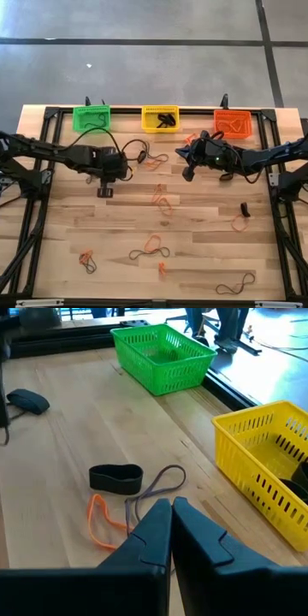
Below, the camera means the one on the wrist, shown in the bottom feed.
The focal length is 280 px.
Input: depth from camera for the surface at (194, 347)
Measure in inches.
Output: I'd say 17.9in.
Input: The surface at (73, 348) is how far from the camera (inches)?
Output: It's 20.6in away.
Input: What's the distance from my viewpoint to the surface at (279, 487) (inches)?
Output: Depth: 9.1in.
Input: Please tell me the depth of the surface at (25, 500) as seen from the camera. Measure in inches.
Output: Looks like 10.4in.
